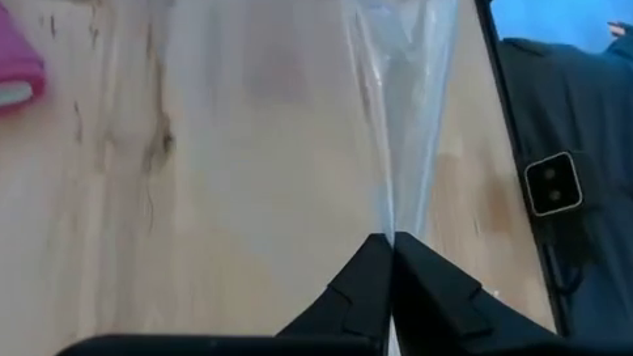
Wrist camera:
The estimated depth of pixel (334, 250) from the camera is 10.8 in.
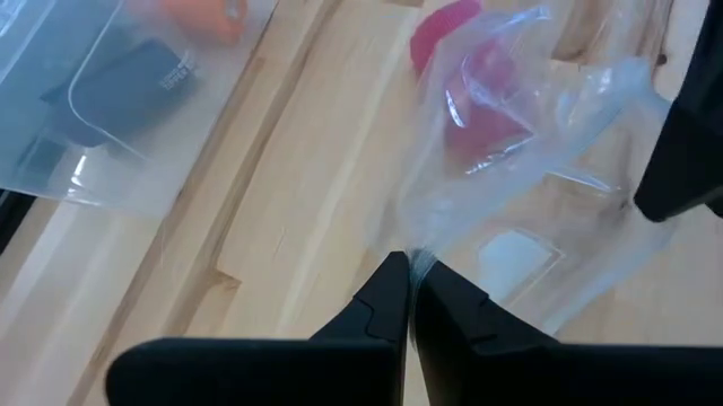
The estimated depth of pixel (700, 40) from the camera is 4.0 in.
